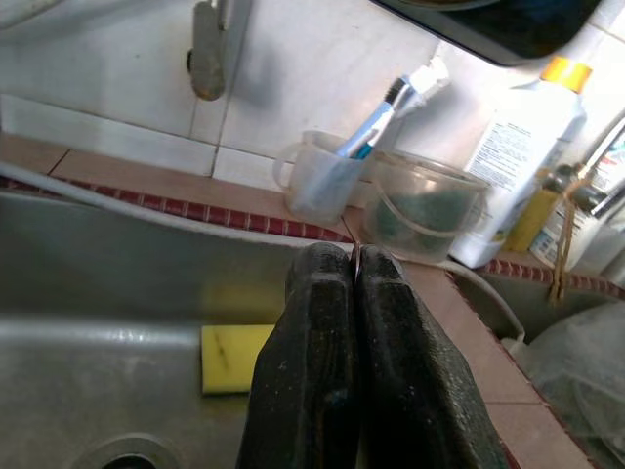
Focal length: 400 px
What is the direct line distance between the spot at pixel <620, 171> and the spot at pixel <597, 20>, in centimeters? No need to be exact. 18 centimeters.
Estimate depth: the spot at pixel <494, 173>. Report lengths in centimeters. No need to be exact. 42 centimeters.
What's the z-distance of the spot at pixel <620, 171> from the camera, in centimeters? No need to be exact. 49 centimeters.
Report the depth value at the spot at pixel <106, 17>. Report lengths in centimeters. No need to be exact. 33 centimeters.
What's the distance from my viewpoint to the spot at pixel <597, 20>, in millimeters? 437 millimeters.
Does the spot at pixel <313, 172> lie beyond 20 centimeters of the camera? Yes.
